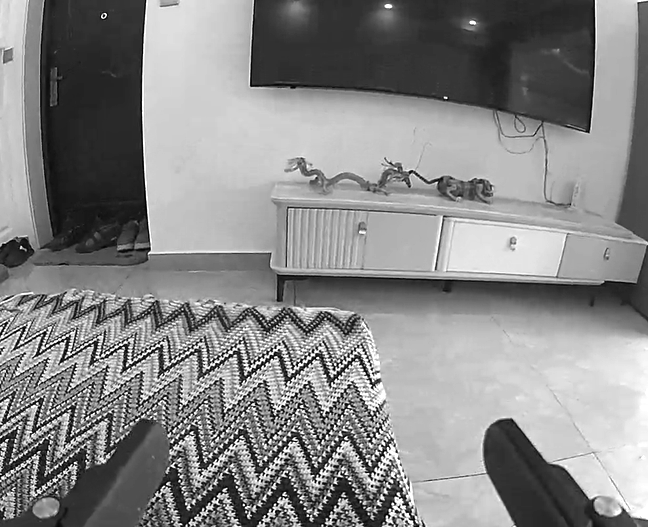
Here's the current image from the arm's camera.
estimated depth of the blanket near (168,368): 0.39 m.
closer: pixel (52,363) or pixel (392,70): Pixel (52,363).
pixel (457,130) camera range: 1.64 m.
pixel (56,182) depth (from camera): 2.20 m.
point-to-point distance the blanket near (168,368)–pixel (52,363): 0.15 m.
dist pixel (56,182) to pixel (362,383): 2.65 m.
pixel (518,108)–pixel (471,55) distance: 0.32 m.
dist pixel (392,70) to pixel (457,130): 0.39 m.
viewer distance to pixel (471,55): 1.47 m.
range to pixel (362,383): 0.38 m.
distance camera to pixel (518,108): 1.56 m.
